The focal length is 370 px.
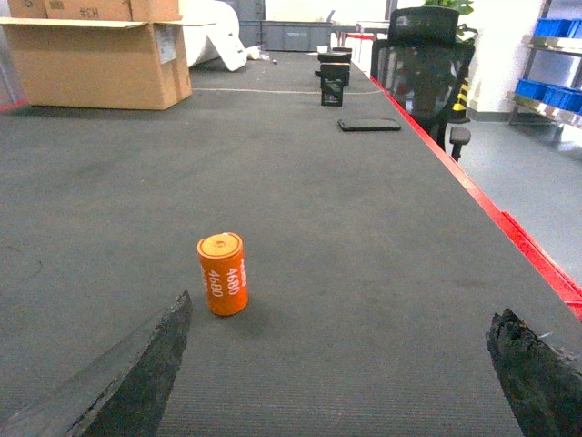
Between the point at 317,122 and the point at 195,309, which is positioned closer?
the point at 195,309

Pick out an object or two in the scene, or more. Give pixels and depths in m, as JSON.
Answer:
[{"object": "red strip", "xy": [509, 228], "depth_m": 0.580}, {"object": "orange cap", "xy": [223, 272], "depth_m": 0.362}]

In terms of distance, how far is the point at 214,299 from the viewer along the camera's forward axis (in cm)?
38.3

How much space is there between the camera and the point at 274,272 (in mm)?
461

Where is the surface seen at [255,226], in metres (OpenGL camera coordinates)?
(-0.065, 0.000, -0.560)

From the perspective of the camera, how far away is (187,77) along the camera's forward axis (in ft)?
4.332

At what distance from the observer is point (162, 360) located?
8.4 cm

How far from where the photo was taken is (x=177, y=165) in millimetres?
773

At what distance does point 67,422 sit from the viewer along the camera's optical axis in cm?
6.0

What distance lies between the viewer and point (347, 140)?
3.086 ft

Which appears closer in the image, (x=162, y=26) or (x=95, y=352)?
(x=95, y=352)

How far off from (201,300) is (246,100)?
1.056 m

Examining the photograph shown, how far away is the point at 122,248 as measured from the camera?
49.9 centimetres

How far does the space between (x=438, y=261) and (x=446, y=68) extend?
1627 millimetres

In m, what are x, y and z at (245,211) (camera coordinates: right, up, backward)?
(-0.085, 0.024, -0.602)

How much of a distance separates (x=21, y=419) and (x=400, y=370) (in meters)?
0.331

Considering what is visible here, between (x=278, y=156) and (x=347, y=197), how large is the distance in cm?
24.6

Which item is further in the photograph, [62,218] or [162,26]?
[162,26]
